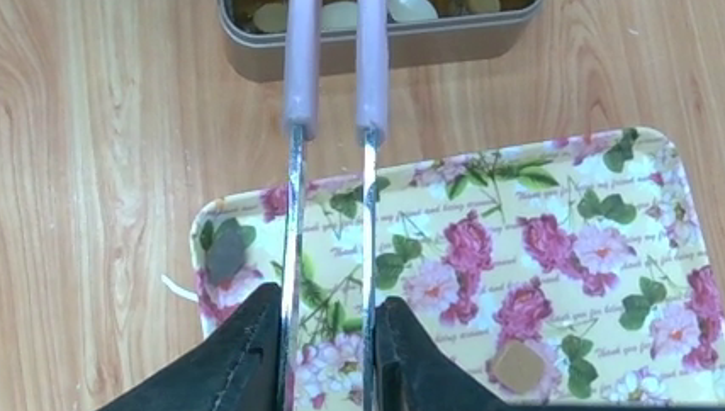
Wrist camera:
Q: Camera distance of point (44, 55) (centimeters)?
A: 43.5 centimeters
Q: Point (11, 150): more than 20 centimeters from the lens or not? True or false?
A: True
Q: Measure point (325, 146) to point (163, 384), straight line. (Unit: centimeters)
A: 34.9 centimeters
Q: For this photo, is point (163, 384) or point (265, 269) closer to the camera?
A: Point (163, 384)
Q: How far is point (325, 146) from where the picture was taken (centimeters)?
A: 44.0 centimeters
Q: i need the depth for point (335, 372)
(Unit: centimeters)
A: 40.9 centimeters
Q: How much distance separates the camera from point (36, 73) (centimeters)?
A: 43.2 centimeters
